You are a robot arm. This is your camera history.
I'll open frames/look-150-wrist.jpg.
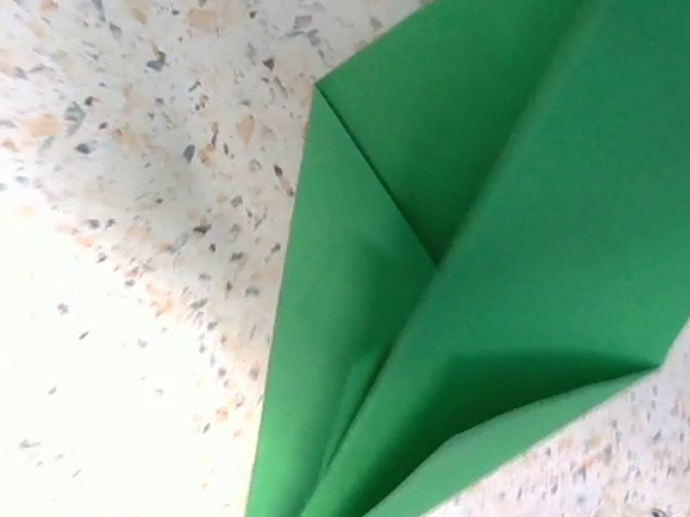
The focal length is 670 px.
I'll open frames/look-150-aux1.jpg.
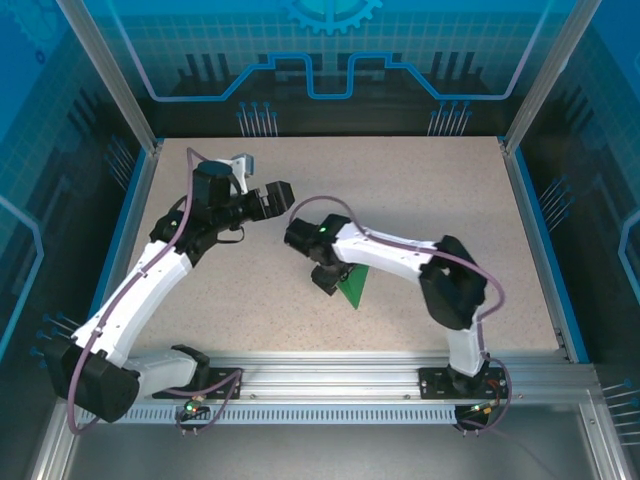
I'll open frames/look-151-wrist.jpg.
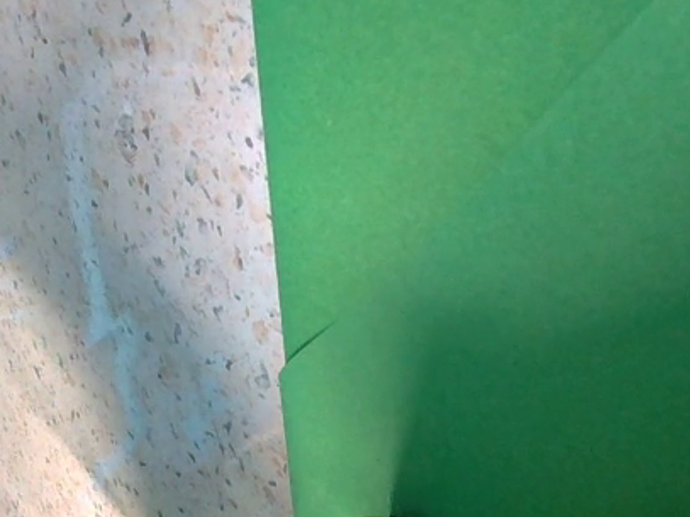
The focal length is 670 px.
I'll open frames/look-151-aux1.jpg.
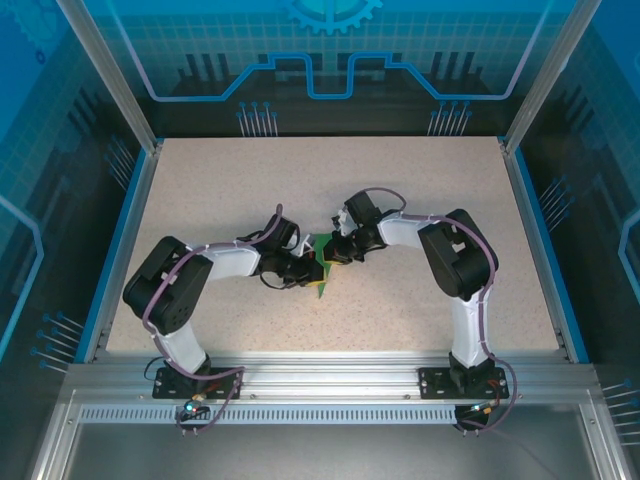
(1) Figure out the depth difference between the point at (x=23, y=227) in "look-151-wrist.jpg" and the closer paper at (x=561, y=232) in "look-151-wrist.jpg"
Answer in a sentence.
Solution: The point at (x=23, y=227) in "look-151-wrist.jpg" sits deeper in the scene than the paper at (x=561, y=232) in "look-151-wrist.jpg", by 4.8 inches.
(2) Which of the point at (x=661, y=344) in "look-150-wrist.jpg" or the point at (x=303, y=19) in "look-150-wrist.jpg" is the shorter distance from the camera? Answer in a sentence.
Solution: Of the point at (x=661, y=344) in "look-150-wrist.jpg" and the point at (x=303, y=19) in "look-150-wrist.jpg", nearest the camera position is the point at (x=303, y=19) in "look-150-wrist.jpg".
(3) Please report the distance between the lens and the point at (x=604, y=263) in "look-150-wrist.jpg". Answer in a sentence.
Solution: The point at (x=604, y=263) in "look-150-wrist.jpg" has a depth from the camera of 5.4 inches.
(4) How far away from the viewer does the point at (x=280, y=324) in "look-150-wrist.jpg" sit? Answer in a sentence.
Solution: The distance between the lens and the point at (x=280, y=324) in "look-150-wrist.jpg" is 5.8 inches.
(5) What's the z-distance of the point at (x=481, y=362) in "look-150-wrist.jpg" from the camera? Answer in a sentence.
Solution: As far as I can tell, the point at (x=481, y=362) in "look-150-wrist.jpg" is 5.5 inches from the camera.
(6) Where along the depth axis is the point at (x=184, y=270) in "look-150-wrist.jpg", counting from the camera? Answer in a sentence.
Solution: The point at (x=184, y=270) in "look-150-wrist.jpg" is at a depth of 5.5 inches.
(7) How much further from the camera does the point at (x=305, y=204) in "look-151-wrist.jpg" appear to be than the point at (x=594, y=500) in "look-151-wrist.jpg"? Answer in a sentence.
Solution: Along the optical axis, the point at (x=305, y=204) in "look-151-wrist.jpg" is offset behind the point at (x=594, y=500) in "look-151-wrist.jpg" by 0.9 inches.
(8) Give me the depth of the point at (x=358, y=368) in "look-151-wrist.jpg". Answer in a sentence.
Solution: Relative to the camera, the point at (x=358, y=368) in "look-151-wrist.jpg" sits at a depth of 3.4 inches.
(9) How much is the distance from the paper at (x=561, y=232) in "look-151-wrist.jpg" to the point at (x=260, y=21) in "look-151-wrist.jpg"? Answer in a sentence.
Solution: The Euclidean distance from the paper at (x=561, y=232) in "look-151-wrist.jpg" to the point at (x=260, y=21) in "look-151-wrist.jpg" measures 1.9 inches.
